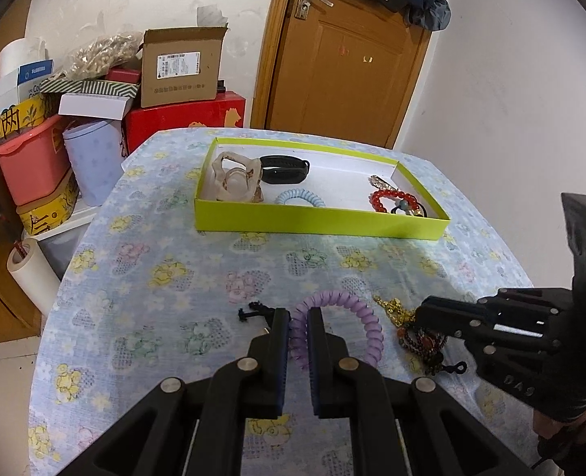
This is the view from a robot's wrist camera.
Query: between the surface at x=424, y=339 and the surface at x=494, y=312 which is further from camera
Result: The surface at x=424, y=339 is more distant.
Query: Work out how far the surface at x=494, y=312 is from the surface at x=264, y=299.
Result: Looks like 0.170 m.
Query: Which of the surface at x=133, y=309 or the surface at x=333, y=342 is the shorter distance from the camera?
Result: the surface at x=333, y=342
